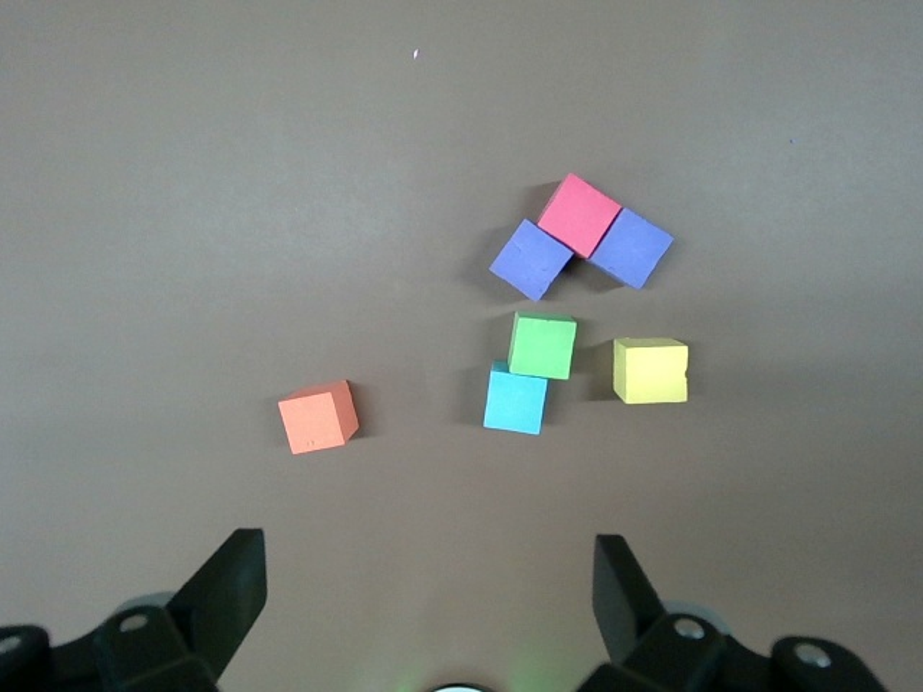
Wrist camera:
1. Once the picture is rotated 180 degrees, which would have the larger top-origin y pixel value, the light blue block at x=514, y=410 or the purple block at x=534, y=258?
the purple block
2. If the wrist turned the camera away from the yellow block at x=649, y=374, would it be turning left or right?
left
